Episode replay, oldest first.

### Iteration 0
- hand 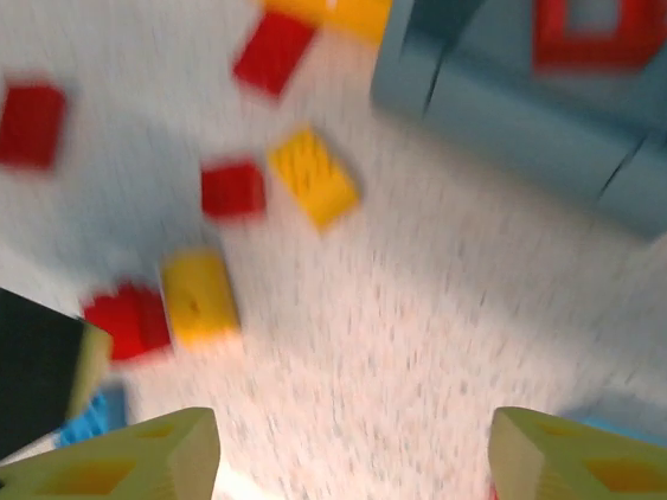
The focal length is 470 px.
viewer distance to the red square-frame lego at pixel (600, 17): 26.6 centimetres
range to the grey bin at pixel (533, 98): 20.7 centimetres
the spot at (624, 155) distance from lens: 19.1 centimetres

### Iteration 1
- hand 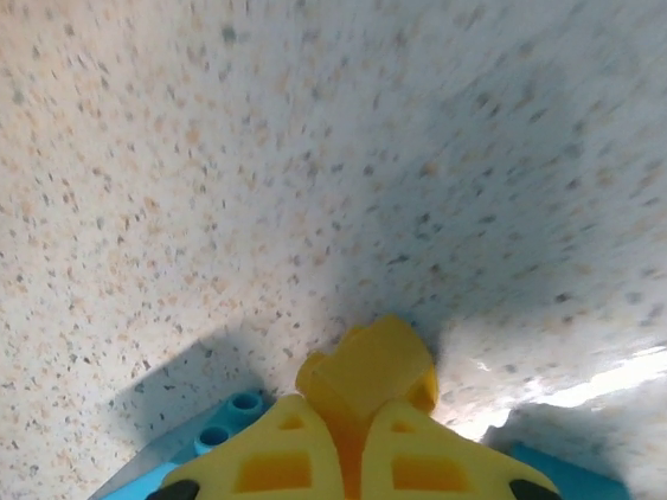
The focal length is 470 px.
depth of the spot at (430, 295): 11.2 centimetres

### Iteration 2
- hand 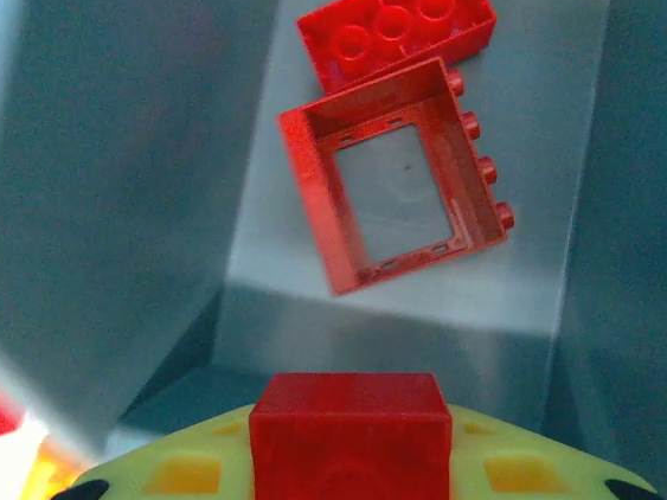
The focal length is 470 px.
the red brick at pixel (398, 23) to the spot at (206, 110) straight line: 7.5 centimetres
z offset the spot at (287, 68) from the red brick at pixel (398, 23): 2.6 centimetres
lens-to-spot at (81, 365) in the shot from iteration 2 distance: 11.1 centimetres
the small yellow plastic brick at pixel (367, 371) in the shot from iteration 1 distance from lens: 9.6 centimetres
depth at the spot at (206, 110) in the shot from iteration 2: 14.8 centimetres
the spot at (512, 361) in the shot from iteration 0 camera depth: 23.7 centimetres
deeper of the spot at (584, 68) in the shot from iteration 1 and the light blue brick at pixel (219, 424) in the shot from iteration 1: The light blue brick at pixel (219, 424) in the shot from iteration 1
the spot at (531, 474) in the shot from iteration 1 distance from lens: 6.3 centimetres
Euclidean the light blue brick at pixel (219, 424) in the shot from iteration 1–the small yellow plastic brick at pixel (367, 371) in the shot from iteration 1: 4.8 centimetres
